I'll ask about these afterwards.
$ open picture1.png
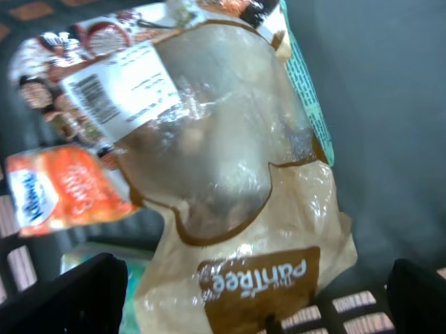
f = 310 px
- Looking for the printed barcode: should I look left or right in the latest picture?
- left
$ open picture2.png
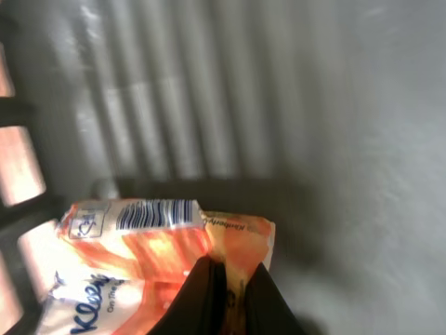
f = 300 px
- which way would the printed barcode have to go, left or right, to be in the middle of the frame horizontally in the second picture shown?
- right
